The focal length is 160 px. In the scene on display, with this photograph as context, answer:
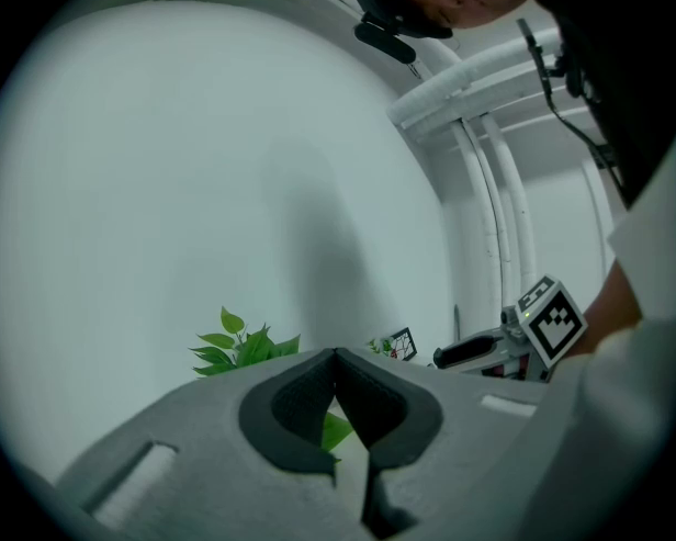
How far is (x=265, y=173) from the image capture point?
331 mm

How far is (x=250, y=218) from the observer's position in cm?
31.0

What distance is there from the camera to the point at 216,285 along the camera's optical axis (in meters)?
0.263

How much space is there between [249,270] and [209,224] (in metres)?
0.120

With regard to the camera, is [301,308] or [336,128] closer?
[301,308]

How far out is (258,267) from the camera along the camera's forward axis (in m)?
0.315

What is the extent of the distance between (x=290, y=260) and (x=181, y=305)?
233mm

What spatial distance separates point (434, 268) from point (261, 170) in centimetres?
90.8

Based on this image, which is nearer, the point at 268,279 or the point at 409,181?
the point at 268,279

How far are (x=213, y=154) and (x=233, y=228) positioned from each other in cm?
18.0

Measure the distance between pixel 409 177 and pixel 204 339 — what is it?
3.380 feet

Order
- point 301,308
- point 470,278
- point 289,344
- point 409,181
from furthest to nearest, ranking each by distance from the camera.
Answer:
point 470,278, point 409,181, point 301,308, point 289,344

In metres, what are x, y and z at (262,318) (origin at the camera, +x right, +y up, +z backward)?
(-0.152, -0.099, -0.312)

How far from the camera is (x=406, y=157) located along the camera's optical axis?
80.2cm

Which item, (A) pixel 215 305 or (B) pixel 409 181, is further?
(B) pixel 409 181

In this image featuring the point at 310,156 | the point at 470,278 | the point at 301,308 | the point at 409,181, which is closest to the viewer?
the point at 301,308

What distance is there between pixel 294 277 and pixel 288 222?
127mm

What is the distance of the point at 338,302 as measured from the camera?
43.2 cm

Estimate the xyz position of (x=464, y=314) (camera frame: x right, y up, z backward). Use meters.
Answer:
(0.938, -0.325, -1.038)

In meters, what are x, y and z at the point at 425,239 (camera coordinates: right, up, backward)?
(0.459, 0.162, -0.810)

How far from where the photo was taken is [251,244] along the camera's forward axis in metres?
0.309

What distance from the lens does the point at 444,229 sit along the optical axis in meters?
1.055

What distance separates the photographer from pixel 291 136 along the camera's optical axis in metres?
0.376
